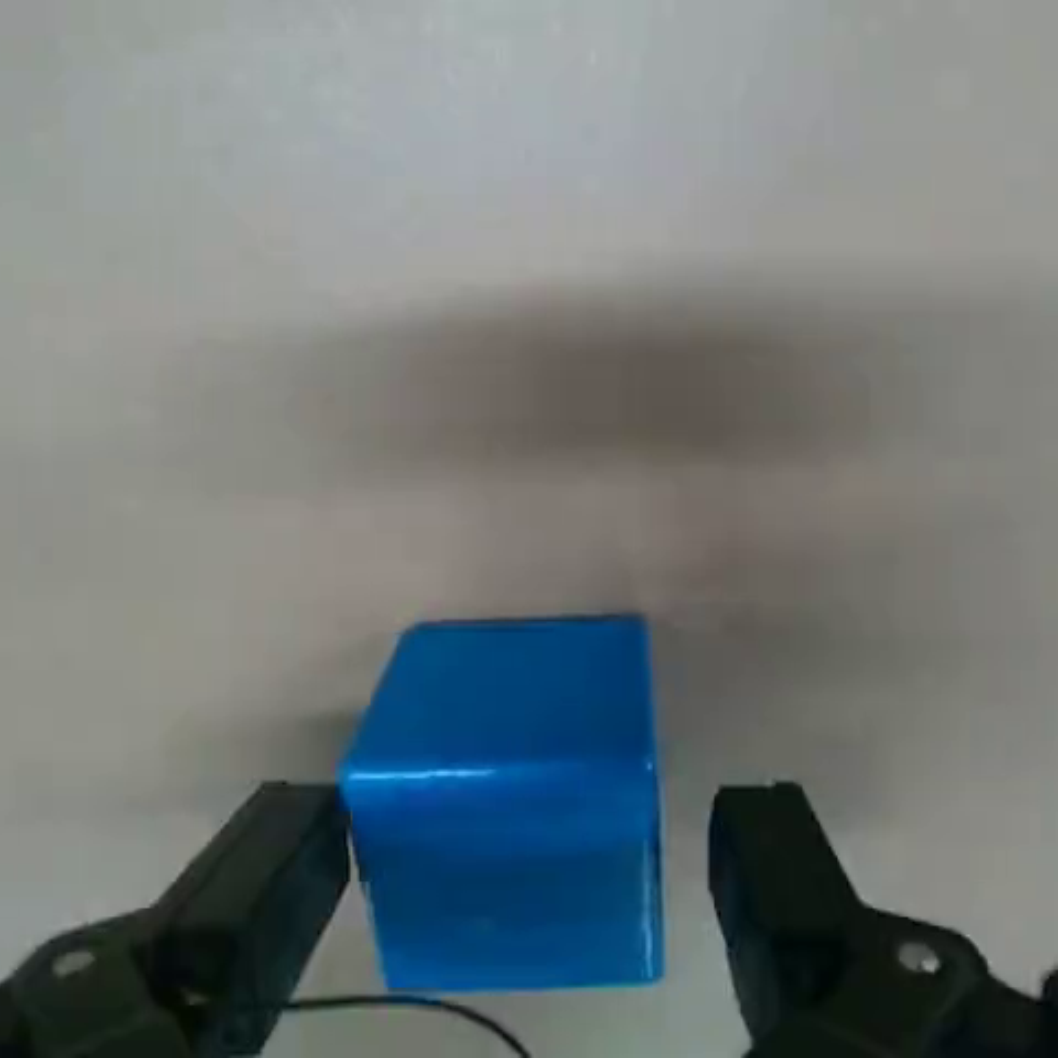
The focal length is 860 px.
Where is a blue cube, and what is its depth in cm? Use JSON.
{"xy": [501, 783], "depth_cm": 12.9}
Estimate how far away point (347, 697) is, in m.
0.183
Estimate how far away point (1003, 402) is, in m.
0.157
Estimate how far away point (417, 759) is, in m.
0.131
